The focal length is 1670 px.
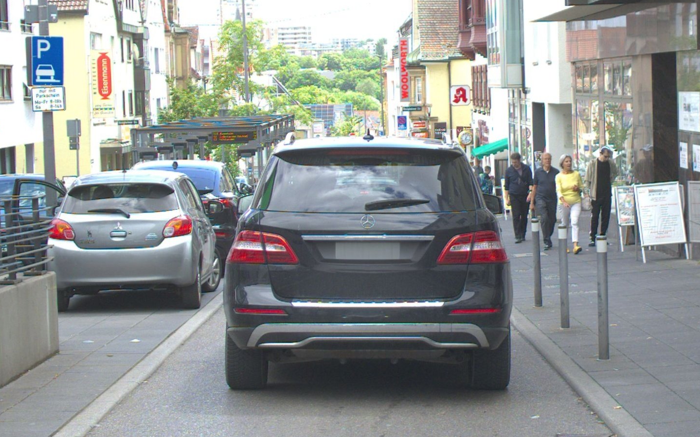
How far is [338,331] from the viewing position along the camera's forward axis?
1031 cm

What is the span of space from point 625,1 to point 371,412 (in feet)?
54.1

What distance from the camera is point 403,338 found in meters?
10.3

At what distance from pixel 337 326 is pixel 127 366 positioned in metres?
2.88

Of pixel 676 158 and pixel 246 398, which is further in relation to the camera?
pixel 676 158

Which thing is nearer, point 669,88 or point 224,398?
point 224,398

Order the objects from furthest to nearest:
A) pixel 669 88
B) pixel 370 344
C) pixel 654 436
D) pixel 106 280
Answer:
pixel 669 88
pixel 106 280
pixel 370 344
pixel 654 436

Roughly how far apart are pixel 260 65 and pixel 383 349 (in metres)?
48.6

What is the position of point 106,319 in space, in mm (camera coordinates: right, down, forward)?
(-2462, 1014, 16891)

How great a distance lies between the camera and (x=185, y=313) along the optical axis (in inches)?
681

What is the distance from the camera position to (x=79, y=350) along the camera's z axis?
14.0 meters

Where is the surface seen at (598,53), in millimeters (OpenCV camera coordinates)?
(4879, -3210, 32598)

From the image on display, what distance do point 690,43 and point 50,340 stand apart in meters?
13.1

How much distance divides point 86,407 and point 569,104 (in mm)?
29670

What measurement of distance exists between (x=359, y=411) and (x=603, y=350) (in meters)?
3.63

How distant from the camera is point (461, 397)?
36.7 ft

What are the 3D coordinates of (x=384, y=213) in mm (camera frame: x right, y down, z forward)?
(214, -33, 10403)

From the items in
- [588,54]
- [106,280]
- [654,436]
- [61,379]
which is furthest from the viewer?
[588,54]

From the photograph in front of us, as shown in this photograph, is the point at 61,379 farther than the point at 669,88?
No

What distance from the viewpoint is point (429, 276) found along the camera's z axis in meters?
10.4

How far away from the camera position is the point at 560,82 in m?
40.6

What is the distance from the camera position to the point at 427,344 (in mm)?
10290

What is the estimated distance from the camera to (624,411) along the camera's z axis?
33.9 ft
